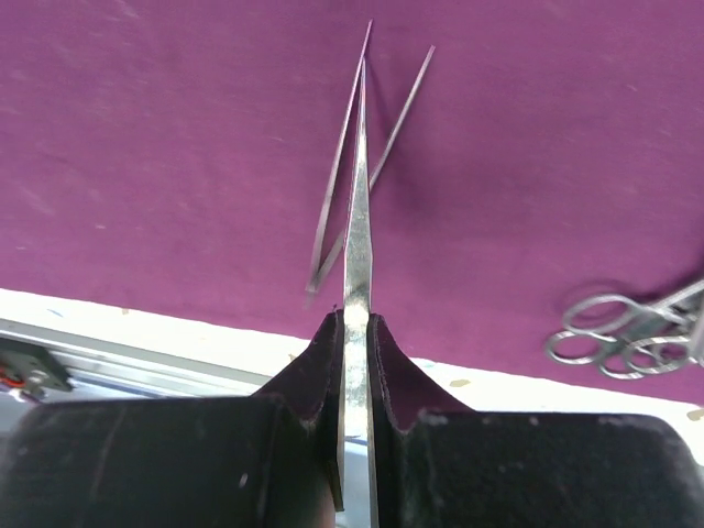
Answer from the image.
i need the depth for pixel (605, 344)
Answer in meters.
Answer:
about 0.197 m
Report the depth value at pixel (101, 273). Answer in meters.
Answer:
about 0.242 m
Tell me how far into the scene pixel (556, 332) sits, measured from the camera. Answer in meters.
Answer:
about 0.199 m
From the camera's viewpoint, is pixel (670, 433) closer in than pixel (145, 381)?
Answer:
yes
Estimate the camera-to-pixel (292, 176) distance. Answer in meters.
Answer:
about 0.161 m
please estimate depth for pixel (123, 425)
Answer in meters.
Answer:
about 0.033 m
